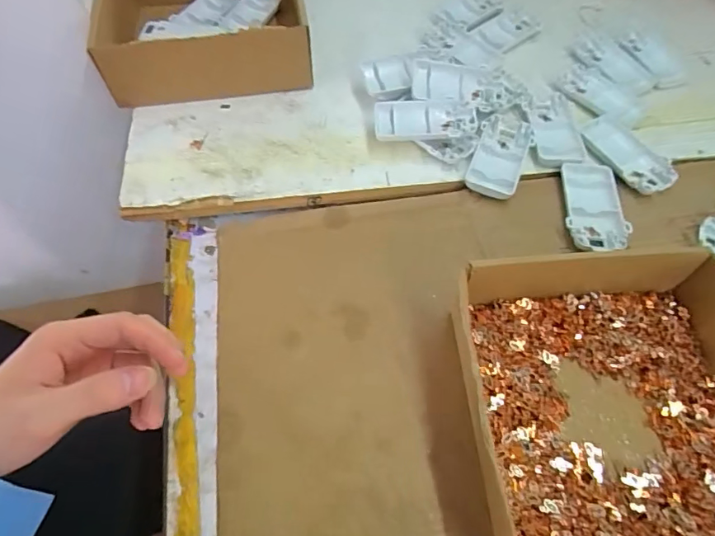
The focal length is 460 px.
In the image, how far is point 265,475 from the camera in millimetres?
314

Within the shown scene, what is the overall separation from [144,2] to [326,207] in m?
0.368

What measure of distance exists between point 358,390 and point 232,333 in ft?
0.374

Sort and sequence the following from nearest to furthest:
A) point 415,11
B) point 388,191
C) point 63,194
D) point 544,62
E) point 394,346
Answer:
point 394,346, point 388,191, point 544,62, point 415,11, point 63,194

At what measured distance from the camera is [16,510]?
0.405 m

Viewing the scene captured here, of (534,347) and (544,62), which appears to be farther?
(544,62)

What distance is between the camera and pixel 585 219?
1.349 feet

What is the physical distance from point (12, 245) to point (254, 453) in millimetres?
616

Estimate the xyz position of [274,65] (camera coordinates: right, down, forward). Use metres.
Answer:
(-0.084, -0.205, 0.468)

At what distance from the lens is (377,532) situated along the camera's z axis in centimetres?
29.8

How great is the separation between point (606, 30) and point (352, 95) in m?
0.321

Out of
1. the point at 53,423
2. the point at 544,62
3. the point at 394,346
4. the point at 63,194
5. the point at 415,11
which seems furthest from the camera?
the point at 63,194

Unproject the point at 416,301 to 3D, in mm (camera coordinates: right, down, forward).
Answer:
(48, 27, 382)

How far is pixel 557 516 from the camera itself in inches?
11.00

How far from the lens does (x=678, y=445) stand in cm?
31.1

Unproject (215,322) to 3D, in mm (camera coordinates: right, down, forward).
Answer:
(-119, 45, 387)

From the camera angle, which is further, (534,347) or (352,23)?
(352,23)

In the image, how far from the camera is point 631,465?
12.17 inches

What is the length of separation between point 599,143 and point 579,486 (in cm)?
31.8

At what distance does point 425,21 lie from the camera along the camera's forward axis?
56.2 cm

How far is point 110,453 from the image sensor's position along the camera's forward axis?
496 mm

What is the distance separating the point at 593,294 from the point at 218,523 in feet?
1.023

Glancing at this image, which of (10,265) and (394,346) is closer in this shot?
(394,346)
